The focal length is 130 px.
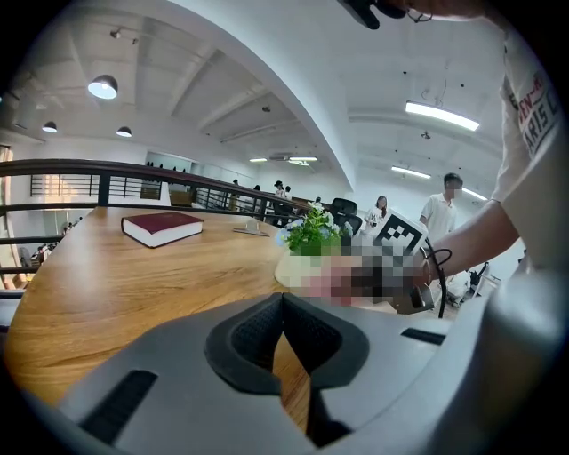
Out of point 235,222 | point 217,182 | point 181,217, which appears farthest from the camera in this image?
point 217,182

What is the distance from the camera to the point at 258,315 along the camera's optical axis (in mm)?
73

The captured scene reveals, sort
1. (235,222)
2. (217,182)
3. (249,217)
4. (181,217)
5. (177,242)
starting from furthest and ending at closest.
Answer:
(249,217) > (217,182) > (235,222) > (181,217) > (177,242)

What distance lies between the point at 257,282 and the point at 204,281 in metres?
0.10

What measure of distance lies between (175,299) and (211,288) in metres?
0.06

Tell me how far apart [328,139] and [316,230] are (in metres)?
2.37

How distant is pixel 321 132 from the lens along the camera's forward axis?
5.636 feet

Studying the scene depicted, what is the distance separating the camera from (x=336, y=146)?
230.2 cm

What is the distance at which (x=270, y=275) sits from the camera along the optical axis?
0.30m

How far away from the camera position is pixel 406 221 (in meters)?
0.14

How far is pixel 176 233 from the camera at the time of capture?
1.073 feet

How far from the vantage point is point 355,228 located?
1415 millimetres

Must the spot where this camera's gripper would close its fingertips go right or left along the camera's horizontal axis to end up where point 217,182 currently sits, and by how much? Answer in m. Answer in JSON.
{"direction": "left", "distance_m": 0.476}

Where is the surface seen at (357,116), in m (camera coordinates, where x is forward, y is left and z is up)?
(2.358, -1.785, 2.624)

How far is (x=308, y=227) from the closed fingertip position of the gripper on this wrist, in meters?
0.17

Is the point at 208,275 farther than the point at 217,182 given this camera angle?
No

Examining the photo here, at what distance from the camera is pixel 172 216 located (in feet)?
1.28

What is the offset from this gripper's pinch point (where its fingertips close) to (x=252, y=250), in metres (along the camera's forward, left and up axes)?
(0.320, 0.103, -0.019)

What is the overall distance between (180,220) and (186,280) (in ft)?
0.86

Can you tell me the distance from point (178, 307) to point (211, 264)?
0.14 m

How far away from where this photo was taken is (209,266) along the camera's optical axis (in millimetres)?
272

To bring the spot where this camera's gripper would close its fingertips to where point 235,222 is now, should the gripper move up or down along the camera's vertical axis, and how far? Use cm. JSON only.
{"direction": "up", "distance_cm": 8.6}

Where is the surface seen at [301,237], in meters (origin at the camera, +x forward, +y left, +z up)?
(0.260, -0.039, -0.019)

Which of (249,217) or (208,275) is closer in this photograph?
(208,275)

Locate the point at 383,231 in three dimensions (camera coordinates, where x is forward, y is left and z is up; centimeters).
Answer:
(16.3, -14.4, -0.5)

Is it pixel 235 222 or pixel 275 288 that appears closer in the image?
pixel 275 288

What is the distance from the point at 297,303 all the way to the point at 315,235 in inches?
7.41
